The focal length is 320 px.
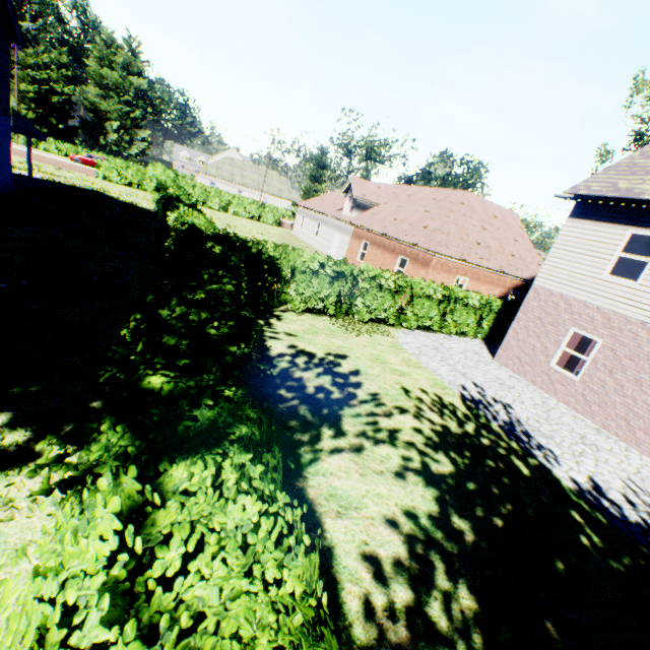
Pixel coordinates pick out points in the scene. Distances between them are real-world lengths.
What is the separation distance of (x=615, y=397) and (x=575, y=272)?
175 inches

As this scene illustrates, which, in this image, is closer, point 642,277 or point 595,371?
point 642,277

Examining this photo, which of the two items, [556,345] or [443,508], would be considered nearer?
[443,508]

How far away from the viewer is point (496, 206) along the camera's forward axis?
24.3m

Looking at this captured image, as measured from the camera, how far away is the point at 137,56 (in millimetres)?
66938

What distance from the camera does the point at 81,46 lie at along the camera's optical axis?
253 ft

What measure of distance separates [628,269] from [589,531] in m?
14.2

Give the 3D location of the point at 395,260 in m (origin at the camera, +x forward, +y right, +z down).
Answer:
(21.11, 4.58, -4.19)

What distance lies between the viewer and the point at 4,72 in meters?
15.1

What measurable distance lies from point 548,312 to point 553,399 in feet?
10.7

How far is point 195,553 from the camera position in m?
3.62

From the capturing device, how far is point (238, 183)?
201 ft

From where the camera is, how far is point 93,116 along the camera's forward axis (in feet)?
221

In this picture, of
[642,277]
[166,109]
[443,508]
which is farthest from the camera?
[166,109]

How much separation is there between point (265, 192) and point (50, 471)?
68.1 meters

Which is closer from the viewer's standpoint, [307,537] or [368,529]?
[307,537]

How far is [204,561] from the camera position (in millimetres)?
1617

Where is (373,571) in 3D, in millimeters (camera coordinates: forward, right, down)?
(4008, 595, 3037)

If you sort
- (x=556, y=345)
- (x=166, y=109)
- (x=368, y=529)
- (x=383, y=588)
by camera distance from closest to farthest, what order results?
(x=383, y=588)
(x=368, y=529)
(x=556, y=345)
(x=166, y=109)

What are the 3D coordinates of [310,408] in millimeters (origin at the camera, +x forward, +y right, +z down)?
(6809, -309, 1755)

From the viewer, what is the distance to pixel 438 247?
59.0 ft

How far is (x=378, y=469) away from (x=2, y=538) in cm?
484

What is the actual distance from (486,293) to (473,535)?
726 inches
